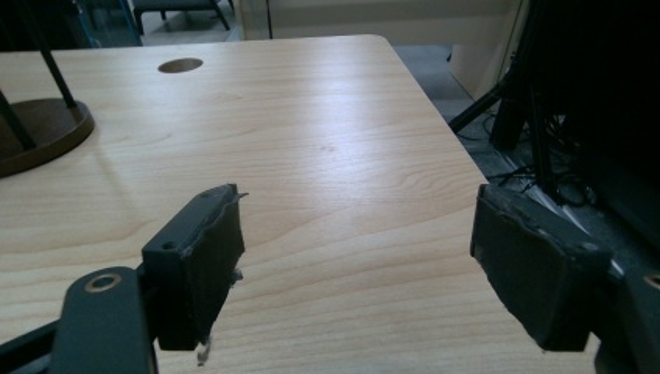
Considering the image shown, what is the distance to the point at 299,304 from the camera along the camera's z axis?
0.145m

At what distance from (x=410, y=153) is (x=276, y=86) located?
6.43 inches

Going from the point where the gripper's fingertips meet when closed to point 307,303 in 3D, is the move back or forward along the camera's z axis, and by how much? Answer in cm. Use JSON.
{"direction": "forward", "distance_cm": 3.3}

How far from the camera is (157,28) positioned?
3.147 m

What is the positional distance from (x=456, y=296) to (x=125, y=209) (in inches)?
7.22

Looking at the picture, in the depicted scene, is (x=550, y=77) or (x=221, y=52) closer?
(x=221, y=52)

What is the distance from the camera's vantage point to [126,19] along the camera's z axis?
176.5 centimetres

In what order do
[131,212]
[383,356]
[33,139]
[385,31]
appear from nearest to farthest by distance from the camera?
1. [383,356]
2. [131,212]
3. [33,139]
4. [385,31]

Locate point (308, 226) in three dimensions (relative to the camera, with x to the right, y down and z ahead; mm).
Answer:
(-11, 21, 181)

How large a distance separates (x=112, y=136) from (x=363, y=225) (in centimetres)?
21.2

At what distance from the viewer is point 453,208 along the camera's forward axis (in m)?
0.190

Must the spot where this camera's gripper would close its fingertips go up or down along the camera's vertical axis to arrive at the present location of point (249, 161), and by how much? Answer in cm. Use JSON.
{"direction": "up", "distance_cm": 2.4}

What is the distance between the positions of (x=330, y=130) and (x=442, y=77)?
2038 mm

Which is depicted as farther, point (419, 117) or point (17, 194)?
point (419, 117)

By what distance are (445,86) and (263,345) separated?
2.064 m

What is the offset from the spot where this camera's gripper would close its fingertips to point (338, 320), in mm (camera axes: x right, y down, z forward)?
(-5, 48, 27)

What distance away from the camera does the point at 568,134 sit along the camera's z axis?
118.1cm

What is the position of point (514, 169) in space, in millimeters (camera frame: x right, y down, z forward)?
(703, -67, 1276)

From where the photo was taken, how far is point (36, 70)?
384mm

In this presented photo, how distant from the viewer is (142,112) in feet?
0.960

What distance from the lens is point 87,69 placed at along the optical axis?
0.383m

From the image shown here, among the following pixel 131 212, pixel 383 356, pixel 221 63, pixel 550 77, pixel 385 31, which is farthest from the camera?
pixel 385 31

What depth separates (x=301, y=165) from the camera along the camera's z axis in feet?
0.738

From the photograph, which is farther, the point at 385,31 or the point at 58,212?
the point at 385,31

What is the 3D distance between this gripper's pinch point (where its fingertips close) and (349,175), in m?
0.105

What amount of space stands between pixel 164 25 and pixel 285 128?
3639 mm

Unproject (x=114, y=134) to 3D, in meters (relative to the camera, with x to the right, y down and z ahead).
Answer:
(-0.169, -0.041, 0.264)
